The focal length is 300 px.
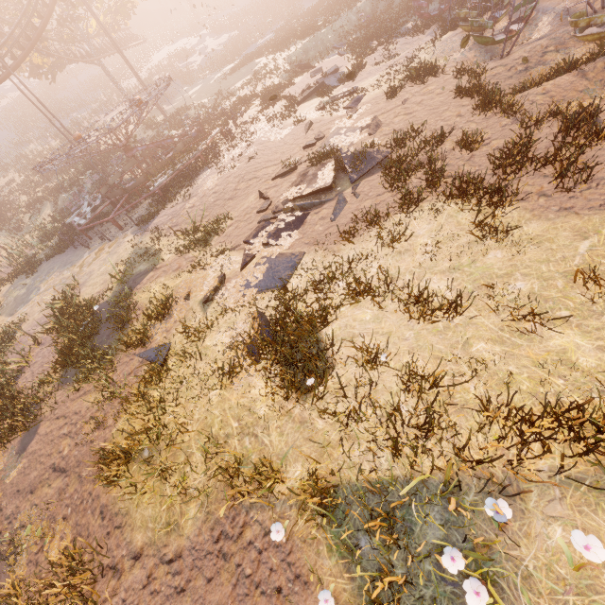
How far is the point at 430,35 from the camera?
634 inches

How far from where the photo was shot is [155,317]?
9.54 meters

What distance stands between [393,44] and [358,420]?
70.6ft

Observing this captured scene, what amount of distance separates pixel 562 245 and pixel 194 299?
8.91 m

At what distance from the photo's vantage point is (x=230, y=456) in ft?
16.6

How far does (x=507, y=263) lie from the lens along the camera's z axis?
5.82 meters

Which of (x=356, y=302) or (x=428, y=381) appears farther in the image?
(x=356, y=302)

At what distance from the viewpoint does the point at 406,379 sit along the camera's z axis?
16.1 ft

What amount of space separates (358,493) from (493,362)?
290cm

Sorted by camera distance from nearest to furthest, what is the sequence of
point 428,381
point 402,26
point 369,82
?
1. point 428,381
2. point 369,82
3. point 402,26

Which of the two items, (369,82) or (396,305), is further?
(369,82)

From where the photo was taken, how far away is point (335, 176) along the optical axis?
10.5 meters

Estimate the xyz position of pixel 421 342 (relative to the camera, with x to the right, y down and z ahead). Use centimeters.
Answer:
(213, 72, 544)

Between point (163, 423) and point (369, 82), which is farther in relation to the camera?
point (369, 82)

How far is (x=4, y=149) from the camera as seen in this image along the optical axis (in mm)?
42938

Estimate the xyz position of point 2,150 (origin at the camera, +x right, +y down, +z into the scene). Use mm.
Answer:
(-44028, -22257, 44375)

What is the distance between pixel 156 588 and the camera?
4.79 m

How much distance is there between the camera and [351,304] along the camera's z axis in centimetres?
645

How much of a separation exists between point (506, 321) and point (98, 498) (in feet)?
28.1

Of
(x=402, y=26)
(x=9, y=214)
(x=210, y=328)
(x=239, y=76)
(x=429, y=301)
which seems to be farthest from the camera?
(x=9, y=214)

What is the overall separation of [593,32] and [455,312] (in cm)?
1041

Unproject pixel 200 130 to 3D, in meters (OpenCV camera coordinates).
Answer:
(-7.23, -12.20, 21.52)

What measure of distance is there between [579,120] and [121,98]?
53.8m
